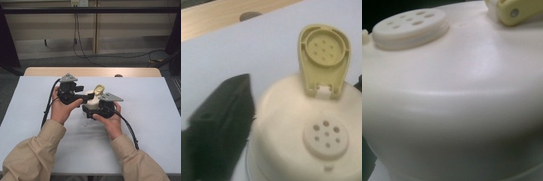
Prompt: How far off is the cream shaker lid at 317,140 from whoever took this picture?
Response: Its depth is about 4.8 inches.

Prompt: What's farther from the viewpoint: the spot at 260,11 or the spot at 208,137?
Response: Looks like the spot at 260,11.

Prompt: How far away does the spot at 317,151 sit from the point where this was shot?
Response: Depth: 4.7 inches.

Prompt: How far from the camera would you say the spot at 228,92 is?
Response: I'd estimate 3.5 inches.

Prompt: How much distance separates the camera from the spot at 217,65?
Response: The camera is 12.4 inches from the spot at 217,65.

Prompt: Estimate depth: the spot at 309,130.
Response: The camera is 4.9 inches from the spot at 309,130.

